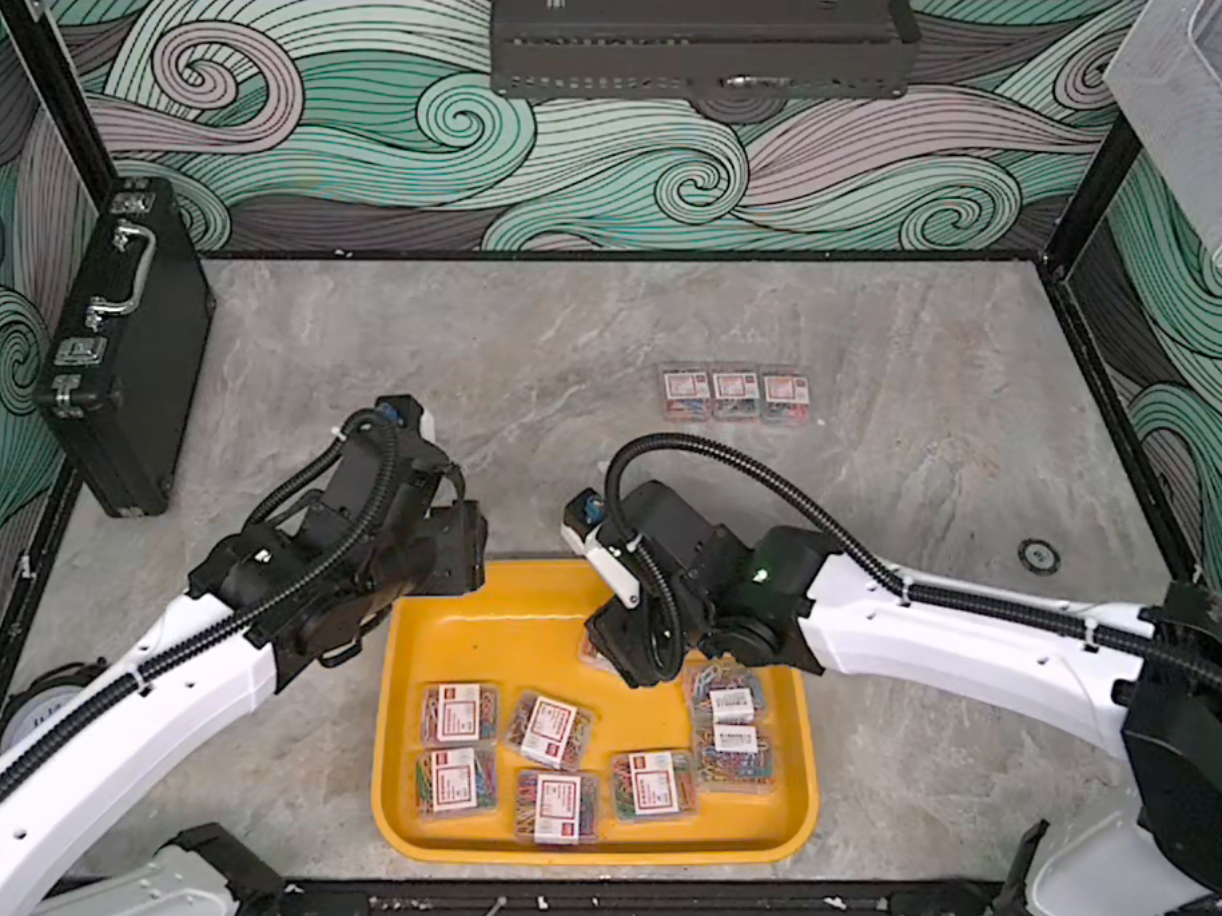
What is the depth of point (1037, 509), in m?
1.006
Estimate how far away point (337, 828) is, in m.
0.811
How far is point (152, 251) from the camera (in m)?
0.944
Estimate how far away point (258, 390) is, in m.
1.109
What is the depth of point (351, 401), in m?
1.094
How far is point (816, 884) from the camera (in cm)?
78.4
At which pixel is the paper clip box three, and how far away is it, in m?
(736, 394), 1.074 m
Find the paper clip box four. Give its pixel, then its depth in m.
(456, 716), 0.840 m
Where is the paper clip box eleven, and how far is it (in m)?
(685, 393), 1.067 m
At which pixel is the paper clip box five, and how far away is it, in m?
(545, 729), 0.831 m
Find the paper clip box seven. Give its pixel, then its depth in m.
(554, 808), 0.788 m
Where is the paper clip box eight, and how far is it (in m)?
(656, 784), 0.804 m
